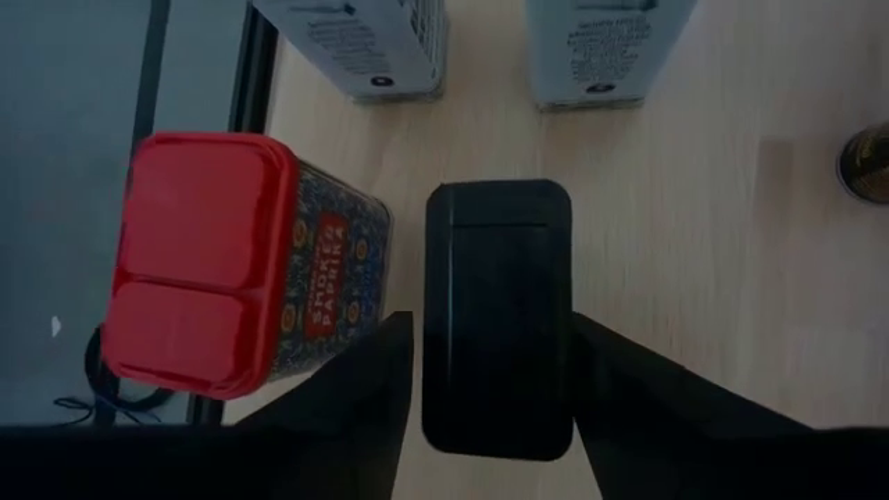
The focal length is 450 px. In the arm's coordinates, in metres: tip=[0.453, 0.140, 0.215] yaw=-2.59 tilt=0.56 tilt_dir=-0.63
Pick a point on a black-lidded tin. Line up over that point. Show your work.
Black-lidded tin: pixel (496, 320)
Where the gripper would land: (489, 333)
Offset right in the picture ≈ 0.004 m
Offset up in the picture ≈ 0.003 m
Picture right, in the arm's axes = (cos(yaw), sin(yaw)) = (cos(-2.59), sin(-2.59)) = (-0.852, -0.524)
Picture up, in the arm's axes = (-sin(yaw), cos(yaw)) = (0.524, -0.852)
Move = offset right × picture right + offset up × picture up = 0.004 × (-0.852, -0.524) + 0.003 × (0.524, -0.852) = (-0.002, -0.005) m
New position = tip + move = (0.453, 0.140) + (-0.002, -0.005) = (0.451, 0.135) m
Length of the move = √((-0.002)² + (-0.005)²) = 0.005 m
Lined up already (within 0.02 m)? 0.005 < 0.02, so yes
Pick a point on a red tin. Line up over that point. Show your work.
Red tin: pixel (228, 264)
Where the gripper would land: (489, 333)
Offset right in the picture ≈ -0.060 m
Offset up in the picture ≈ 0.017 m
Picture right, in the arm's axes = (cos(yaw), sin(yaw)) = (cos(-2.59), sin(-2.59)) = (-0.852, -0.524)
Picture up, in the arm's axes = (-sin(yaw), cos(yaw)) = (0.524, -0.852)
Move = offset right × picture right + offset up × picture up = -0.060 × (-0.852, -0.524) + 0.017 × (0.524, -0.852) = (0.060, 0.017) m
New position = tip + move = (0.453, 0.140) + (0.060, 0.017) = (0.513, 0.157) m
Length of the move = √(0.060² + 0.017²) = 0.062 m
Lined up already (within 0.02 m)? 0.062 ≥ 0.02, so no
